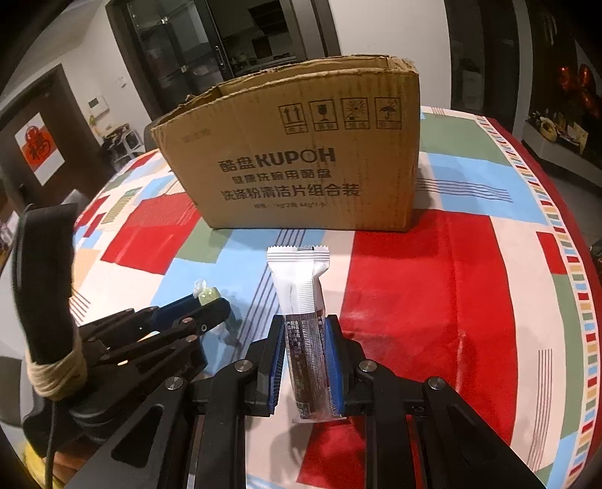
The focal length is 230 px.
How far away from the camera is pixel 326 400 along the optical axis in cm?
10.2

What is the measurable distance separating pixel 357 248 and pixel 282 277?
116 mm

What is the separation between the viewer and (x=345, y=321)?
175mm

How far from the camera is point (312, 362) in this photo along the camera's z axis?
0.350ft

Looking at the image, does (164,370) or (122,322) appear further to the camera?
(122,322)

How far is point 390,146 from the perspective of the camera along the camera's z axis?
141mm

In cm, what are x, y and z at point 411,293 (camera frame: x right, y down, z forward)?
(8.7, 2.9, 17.5)

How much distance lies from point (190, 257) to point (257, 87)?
208 millimetres

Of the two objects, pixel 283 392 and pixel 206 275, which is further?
pixel 206 275

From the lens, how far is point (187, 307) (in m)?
0.172

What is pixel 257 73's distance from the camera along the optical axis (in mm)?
222

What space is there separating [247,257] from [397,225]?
153 millimetres

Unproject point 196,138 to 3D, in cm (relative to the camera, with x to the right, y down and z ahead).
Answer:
(-9.2, -10.3, 16.4)

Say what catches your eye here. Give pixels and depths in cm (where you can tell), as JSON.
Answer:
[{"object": "doorway", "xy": [226, 45]}, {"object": "open brown cardboard box", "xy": [301, 165], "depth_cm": 17.3}, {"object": "colourful patchwork tablecloth", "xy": [432, 281], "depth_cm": 17.6}]

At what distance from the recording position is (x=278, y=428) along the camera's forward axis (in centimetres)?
13.3

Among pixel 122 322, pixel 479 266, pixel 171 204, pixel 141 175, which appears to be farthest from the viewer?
pixel 141 175

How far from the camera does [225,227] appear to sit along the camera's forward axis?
0.269 meters

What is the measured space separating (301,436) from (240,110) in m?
0.236
